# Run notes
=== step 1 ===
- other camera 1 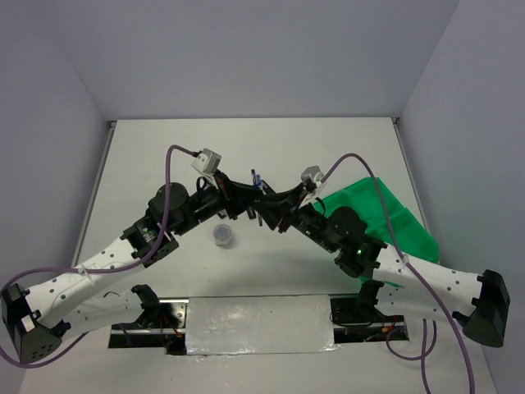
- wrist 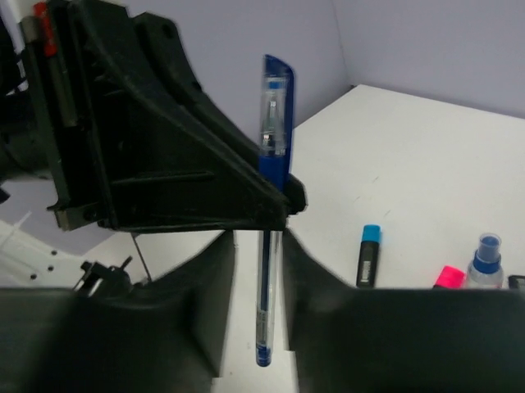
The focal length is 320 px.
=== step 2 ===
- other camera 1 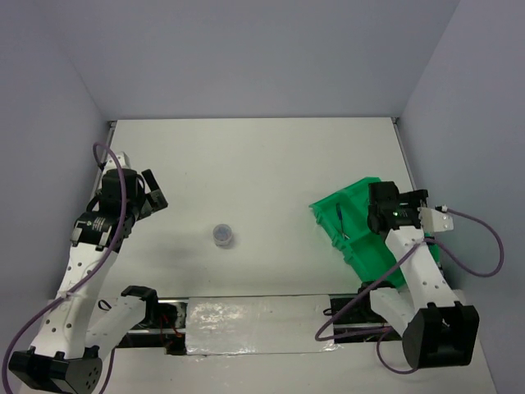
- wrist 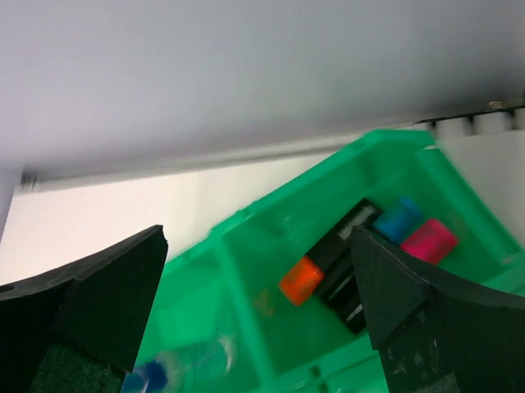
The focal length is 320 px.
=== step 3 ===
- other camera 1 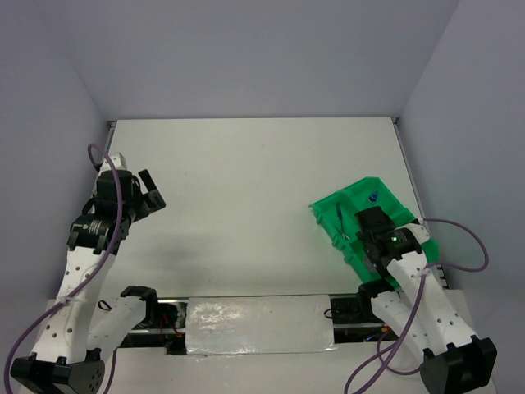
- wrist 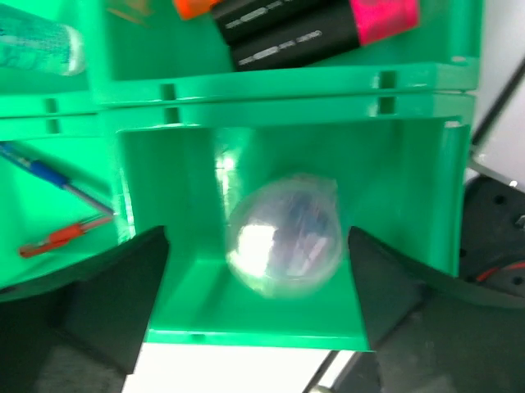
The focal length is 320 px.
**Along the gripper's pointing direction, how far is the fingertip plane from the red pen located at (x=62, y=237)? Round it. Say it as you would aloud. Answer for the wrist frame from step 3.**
Five centimetres.

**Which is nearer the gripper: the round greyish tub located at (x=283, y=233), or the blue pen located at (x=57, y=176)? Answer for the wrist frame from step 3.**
The round greyish tub.

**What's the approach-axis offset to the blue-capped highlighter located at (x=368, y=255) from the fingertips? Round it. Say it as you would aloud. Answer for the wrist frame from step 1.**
Fifteen centimetres.

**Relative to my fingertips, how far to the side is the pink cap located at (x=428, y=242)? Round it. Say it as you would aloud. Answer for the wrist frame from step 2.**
Right twelve centimetres.

